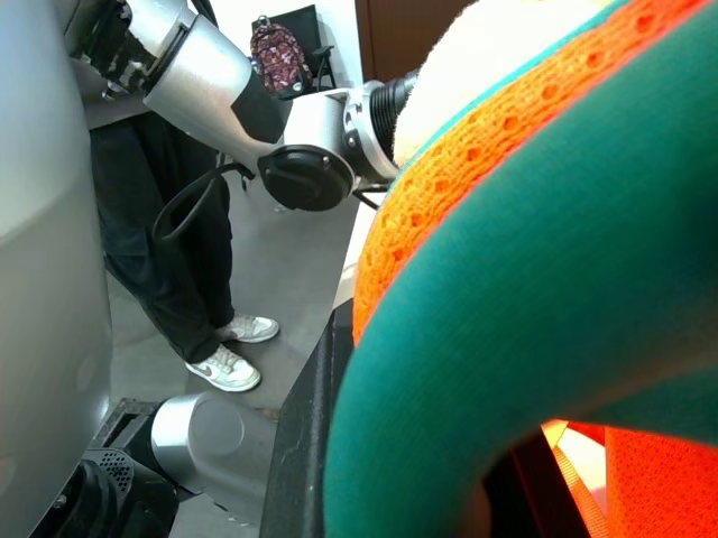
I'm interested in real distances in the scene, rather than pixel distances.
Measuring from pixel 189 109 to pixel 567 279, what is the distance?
0.931 ft

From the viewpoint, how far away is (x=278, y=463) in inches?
2.55

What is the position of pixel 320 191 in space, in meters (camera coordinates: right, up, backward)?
(-0.023, 0.055, -0.316)

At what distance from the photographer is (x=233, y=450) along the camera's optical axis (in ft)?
1.275

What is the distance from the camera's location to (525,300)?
0.150ft

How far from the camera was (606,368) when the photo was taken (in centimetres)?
5.2

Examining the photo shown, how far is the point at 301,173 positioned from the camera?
30.5cm

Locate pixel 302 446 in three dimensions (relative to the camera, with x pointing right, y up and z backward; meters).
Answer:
(-0.007, -0.025, -0.062)

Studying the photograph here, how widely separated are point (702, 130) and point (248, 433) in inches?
16.71

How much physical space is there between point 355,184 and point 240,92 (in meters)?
0.098

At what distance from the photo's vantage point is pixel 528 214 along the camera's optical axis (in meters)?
0.045

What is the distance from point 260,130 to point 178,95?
0.055m

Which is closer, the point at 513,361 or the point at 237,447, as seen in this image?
the point at 513,361

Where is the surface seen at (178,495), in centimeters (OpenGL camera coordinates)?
(-13.9, -18.3, -35.1)

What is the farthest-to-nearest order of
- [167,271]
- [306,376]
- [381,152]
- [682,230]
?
[167,271] → [381,152] → [306,376] → [682,230]

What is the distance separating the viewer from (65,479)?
0.204m

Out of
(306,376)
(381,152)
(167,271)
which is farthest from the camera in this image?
(167,271)

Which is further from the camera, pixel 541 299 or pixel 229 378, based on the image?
pixel 229 378

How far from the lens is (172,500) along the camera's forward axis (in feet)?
1.028

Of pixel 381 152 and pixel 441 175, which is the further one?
pixel 381 152

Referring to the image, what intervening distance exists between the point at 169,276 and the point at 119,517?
72.7 cm

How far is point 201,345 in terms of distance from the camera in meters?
1.070

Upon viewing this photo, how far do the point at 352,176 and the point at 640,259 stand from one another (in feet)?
0.907
